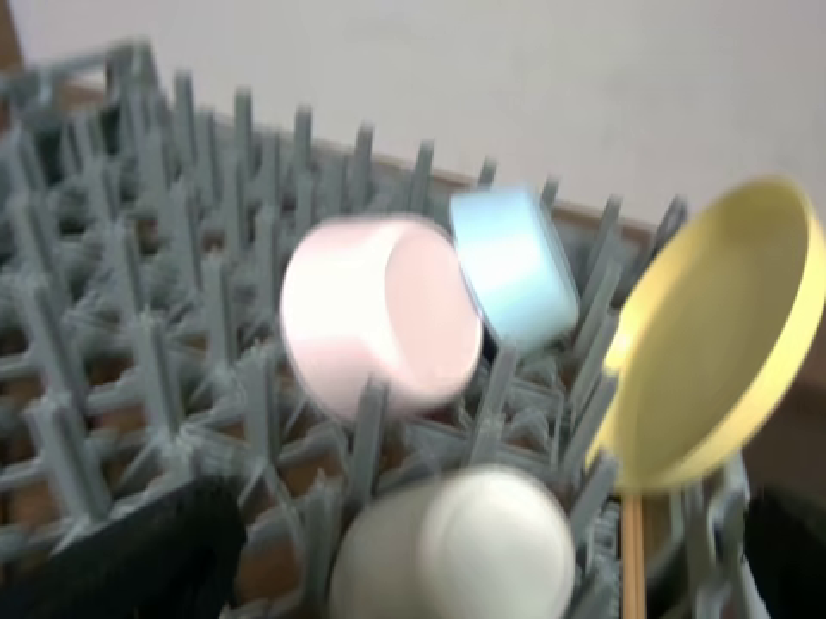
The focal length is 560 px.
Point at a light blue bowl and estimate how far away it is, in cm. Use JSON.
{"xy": [513, 258], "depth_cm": 31.2}
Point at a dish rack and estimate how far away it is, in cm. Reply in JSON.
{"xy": [135, 294], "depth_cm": 30.6}
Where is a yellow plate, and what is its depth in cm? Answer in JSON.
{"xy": [720, 317], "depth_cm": 30.7}
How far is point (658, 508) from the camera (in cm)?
29.9
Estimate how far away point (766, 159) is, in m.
0.59
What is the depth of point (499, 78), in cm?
56.6
